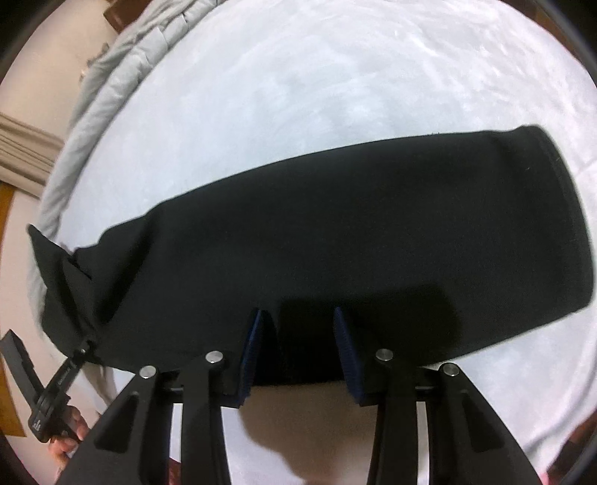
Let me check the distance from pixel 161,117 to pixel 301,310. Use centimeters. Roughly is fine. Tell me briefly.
Straight-line distance, pixel 161,117 to pixel 301,310: 38cm.

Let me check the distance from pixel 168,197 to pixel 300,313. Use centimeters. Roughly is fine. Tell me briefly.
Straight-line distance, pixel 168,197 to pixel 300,313: 18cm.

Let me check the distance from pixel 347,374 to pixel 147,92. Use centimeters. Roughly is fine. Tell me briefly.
Straight-line distance, pixel 347,374 to pixel 147,92: 70cm.

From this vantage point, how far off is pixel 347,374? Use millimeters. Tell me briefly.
The depth of pixel 347,374 is 79mm.

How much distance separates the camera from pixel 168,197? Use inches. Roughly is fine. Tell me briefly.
In camera coordinates, pixel 168,197 has a depth of 8in.

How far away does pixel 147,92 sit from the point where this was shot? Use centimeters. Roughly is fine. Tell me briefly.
From the viewpoint of this photo, pixel 147,92 is 39cm away.

